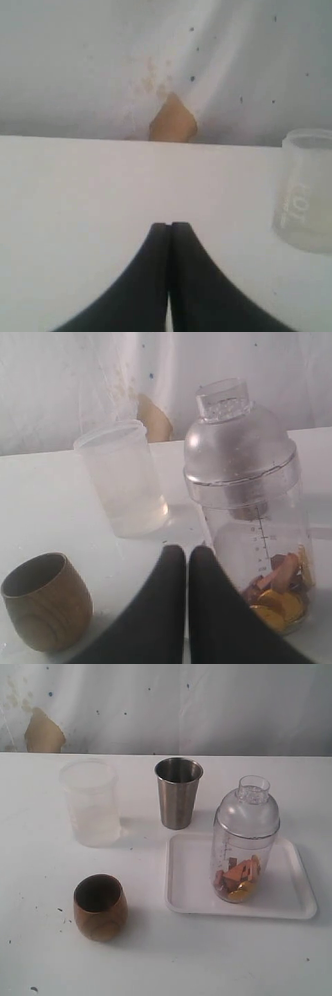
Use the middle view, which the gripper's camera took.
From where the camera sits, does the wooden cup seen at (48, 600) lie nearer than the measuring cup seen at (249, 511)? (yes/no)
No.
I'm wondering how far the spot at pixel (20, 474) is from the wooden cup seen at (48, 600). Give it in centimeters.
~73.3 cm.
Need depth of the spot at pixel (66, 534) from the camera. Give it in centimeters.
~66.1 cm.
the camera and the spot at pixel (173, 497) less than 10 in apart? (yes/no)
No.
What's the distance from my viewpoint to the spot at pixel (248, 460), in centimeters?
~28.3 cm.
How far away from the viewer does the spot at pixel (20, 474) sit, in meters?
~1.061 m.
